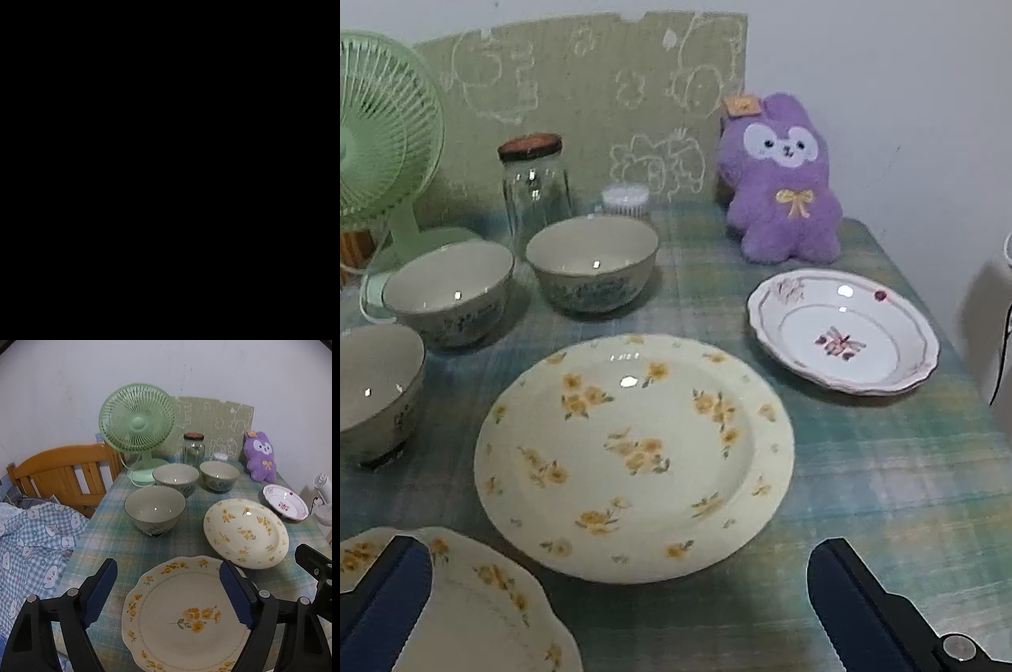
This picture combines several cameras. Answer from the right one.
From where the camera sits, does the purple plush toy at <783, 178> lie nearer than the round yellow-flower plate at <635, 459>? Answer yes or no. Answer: no
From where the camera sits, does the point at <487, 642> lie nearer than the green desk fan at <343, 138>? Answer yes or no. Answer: yes
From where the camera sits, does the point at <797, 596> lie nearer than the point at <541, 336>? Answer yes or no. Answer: yes
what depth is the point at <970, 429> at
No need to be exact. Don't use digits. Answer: three hundred fifty-seven millimetres
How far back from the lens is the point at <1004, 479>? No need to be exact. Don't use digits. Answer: three hundred fourteen millimetres
